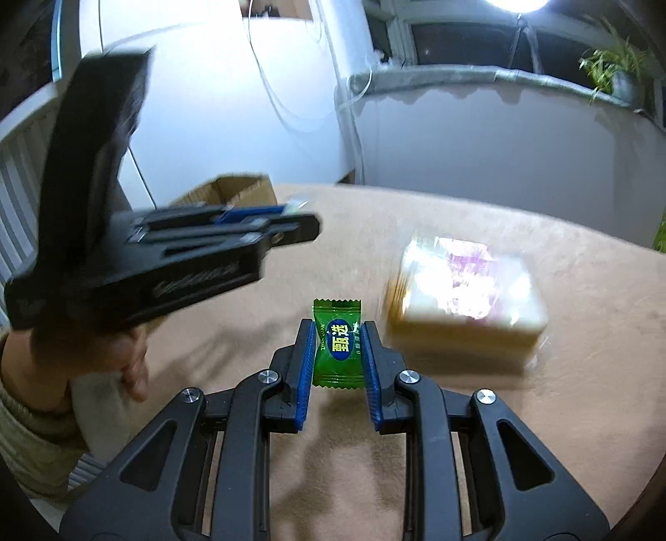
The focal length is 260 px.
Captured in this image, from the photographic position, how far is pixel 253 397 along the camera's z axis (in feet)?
0.215

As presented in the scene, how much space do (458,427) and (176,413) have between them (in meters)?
0.084

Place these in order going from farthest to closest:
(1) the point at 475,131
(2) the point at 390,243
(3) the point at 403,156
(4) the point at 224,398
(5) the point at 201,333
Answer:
(3) the point at 403,156 → (1) the point at 475,131 → (2) the point at 390,243 → (5) the point at 201,333 → (4) the point at 224,398

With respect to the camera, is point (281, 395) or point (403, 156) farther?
point (403, 156)

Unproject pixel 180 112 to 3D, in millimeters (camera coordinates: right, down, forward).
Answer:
(-265, -260, 327)

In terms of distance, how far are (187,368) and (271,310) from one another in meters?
0.094

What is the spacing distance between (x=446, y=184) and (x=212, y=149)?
2.040ft

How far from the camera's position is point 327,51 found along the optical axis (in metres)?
0.570

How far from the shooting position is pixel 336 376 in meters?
0.106

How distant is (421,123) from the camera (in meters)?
0.609

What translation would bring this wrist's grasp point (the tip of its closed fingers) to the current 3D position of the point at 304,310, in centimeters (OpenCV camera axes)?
(-2.6, 0.3, 8.3)

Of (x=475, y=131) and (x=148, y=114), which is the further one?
(x=475, y=131)

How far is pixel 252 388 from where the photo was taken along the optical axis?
6.9cm

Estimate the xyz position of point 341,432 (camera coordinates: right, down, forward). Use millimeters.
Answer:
(5, 100, 128)

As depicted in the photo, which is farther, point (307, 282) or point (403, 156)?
point (403, 156)

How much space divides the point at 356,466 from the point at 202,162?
486 mm

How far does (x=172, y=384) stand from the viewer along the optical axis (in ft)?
0.555

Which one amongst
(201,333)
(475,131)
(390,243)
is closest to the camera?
(201,333)

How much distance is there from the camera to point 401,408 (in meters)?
0.066

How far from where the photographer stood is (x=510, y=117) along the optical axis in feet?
1.487

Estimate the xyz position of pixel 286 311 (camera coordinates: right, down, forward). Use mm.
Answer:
(-41, 41, 216)

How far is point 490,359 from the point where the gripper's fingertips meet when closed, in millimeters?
109

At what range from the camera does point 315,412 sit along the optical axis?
14.2cm

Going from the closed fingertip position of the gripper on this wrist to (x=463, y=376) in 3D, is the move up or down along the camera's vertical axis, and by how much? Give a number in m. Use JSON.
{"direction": "down", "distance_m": 0.036}

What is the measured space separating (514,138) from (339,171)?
53.4 centimetres

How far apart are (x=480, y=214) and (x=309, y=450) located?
0.966ft

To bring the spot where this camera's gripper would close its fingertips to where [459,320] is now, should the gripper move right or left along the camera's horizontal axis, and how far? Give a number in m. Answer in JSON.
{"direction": "right", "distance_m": 0.065}
